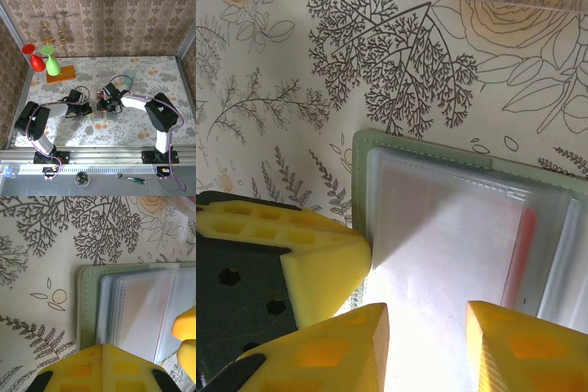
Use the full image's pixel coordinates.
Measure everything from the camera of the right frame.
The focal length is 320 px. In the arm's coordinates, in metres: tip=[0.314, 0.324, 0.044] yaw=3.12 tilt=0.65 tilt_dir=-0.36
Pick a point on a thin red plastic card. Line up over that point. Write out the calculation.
Thin red plastic card: at (525, 246)
Going straight down, the gripper lands at: (458, 290)
Offset right in the image ≈ 0.022 m
Offset up in the image ≈ 0.021 m
Image right, in the arm's axes = (cos(yaw), sin(yaw)) = (cos(3.12), sin(3.12)) = (-1.000, 0.022)
Image up, in the arm's axes = (-sin(yaw), cos(yaw)) = (-0.022, -1.000)
Move = offset right × image right + offset up × image up = 0.022 × (-1.000, 0.022) + 0.021 × (-0.022, -1.000) = (-0.022, -0.021) m
Target = tip + move = (0.314, 0.324) + (-0.022, -0.021) = (0.292, 0.303) m
Length of the move = √((-0.022)² + (-0.021)²) = 0.030 m
Lined up already (within 0.02 m)? 0.030 ≥ 0.02, so no
